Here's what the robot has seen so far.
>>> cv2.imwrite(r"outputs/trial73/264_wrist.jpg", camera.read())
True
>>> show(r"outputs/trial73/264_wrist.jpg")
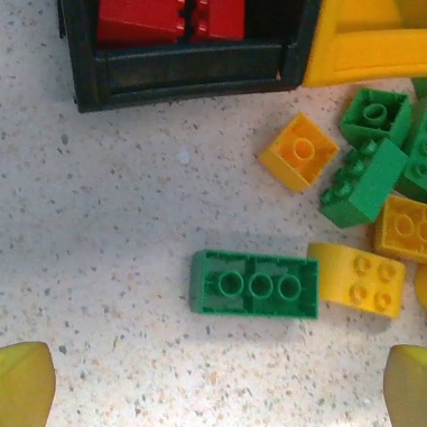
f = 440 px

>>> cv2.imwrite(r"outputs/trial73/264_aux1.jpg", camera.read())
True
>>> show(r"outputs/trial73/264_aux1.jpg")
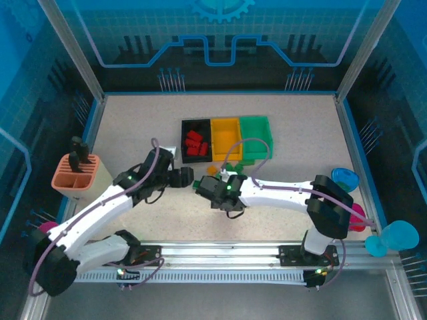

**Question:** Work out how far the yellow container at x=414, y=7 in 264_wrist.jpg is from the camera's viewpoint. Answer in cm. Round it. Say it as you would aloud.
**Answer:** Twenty-nine centimetres

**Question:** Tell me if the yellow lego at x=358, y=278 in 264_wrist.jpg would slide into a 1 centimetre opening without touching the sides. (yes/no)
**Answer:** No

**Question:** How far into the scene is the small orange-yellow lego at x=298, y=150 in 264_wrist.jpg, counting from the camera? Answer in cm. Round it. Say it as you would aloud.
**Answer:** Twenty-five centimetres

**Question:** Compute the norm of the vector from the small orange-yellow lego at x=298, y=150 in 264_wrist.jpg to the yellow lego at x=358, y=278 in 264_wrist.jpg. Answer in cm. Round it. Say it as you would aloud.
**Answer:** Eight centimetres

